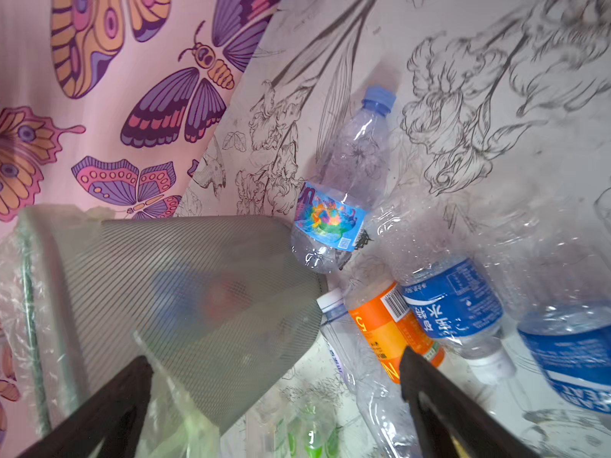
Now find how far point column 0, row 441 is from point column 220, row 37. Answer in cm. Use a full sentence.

Point column 0, row 441 lies at a distance from point column 220, row 37 of about 92.8 cm.

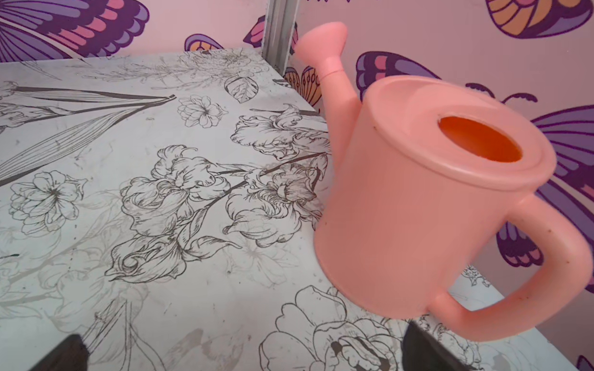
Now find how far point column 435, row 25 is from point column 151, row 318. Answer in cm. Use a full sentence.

Point column 435, row 25 lies at a distance from point column 151, row 318 of about 33.0 cm.

